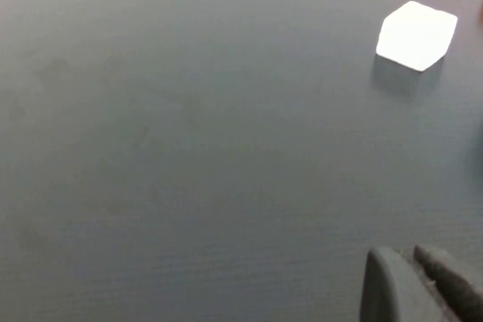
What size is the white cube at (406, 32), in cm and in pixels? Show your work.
Physical span ≈ 4.6 cm
Endpoints: (382, 24), (447, 47)
Span in pixels = √((447 - 382)² + (47 - 24)²) = 69 px
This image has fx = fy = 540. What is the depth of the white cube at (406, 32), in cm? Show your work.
Depth = focal length × physical span / span in pixels = 540 × 4.6 / 69 = 36.0 cm
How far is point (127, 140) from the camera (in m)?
0.308
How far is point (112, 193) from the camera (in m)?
0.276
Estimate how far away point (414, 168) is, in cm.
28.7
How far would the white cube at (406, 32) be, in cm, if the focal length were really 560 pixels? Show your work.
Depth = focal length × physical span / span in pixels = 560 × 4.6 / 69 = 37.3 cm
